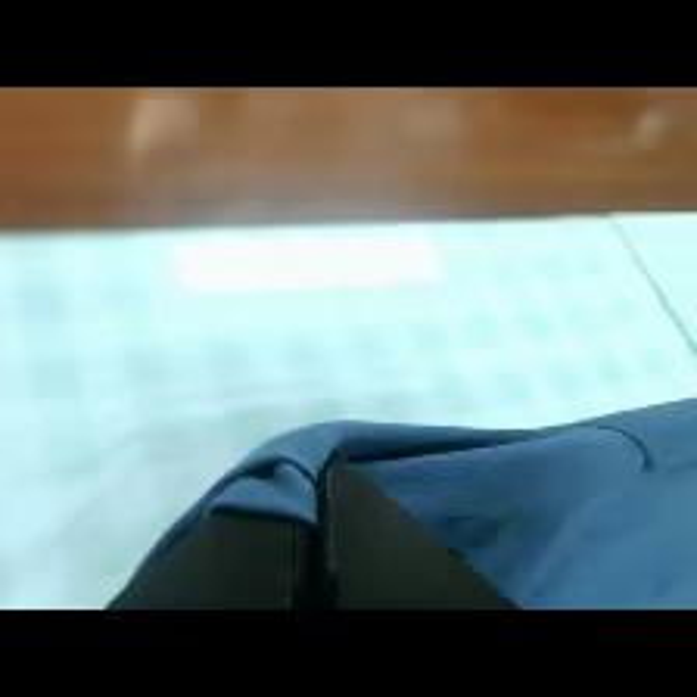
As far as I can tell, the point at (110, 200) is 0.739 meters from the camera.
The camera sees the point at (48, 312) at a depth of 0.651 meters.
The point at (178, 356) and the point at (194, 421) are 0.067 meters apart.
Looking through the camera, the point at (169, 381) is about 0.658 meters away.
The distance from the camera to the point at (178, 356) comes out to 0.675 meters.
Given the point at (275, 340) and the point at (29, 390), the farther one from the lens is the point at (275, 340).
